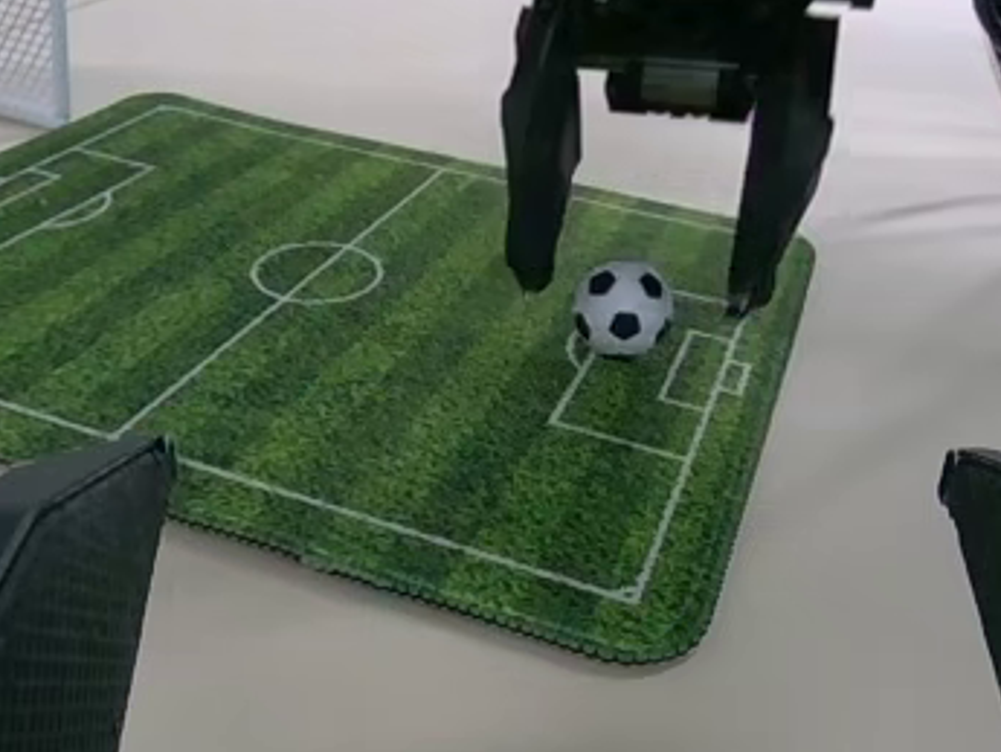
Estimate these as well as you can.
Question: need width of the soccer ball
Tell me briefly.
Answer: Best guess: 1 in.

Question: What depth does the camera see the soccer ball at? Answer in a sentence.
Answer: It's 10 in away.

